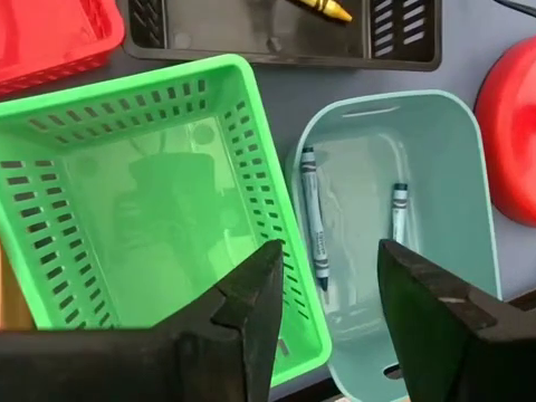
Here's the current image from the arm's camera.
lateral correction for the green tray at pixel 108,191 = left
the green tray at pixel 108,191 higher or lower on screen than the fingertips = higher
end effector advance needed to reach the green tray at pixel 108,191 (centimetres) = 8.9
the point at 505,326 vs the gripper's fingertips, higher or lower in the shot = lower
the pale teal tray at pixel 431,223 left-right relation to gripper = right
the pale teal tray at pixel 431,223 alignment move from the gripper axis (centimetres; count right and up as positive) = [7.8, -4.3]
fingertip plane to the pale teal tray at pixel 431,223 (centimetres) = 12.1
